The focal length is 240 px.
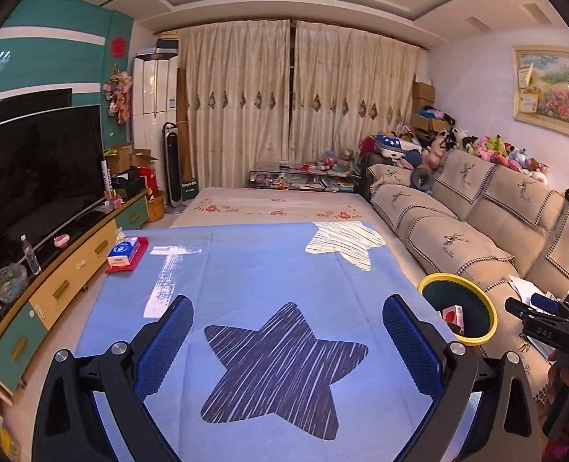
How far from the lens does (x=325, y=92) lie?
8.223 ft

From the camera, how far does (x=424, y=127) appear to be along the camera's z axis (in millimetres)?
2113

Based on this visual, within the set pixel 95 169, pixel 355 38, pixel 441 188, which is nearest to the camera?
pixel 95 169

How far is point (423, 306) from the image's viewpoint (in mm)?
357

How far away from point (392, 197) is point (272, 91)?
1879 millimetres

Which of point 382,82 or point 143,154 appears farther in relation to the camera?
point 382,82

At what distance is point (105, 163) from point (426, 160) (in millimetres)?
3057

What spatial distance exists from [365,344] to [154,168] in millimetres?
2549

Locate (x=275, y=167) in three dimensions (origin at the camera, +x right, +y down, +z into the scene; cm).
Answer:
(-10.5, -77.4, 281.5)

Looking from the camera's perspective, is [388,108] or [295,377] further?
[388,108]

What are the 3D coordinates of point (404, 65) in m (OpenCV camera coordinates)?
(1.554, -2.157, 2.181)

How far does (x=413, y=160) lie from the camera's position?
6.901 ft

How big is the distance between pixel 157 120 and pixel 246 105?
1.068 meters

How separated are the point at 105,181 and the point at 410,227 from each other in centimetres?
244.2

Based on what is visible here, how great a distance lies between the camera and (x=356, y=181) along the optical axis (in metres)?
2.633

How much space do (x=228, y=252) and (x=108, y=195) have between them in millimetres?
1803

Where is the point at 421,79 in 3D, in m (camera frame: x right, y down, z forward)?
(1.775, -1.979, 2.200)

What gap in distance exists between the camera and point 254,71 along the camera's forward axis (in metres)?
2.335

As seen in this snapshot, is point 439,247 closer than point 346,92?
Yes

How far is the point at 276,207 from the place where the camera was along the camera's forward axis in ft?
6.947

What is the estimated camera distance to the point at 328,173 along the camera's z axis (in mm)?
2612

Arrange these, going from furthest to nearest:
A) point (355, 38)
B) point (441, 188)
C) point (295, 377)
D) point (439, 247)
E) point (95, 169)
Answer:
1. point (355, 38)
2. point (441, 188)
3. point (95, 169)
4. point (439, 247)
5. point (295, 377)

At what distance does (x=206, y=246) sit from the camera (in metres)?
0.493
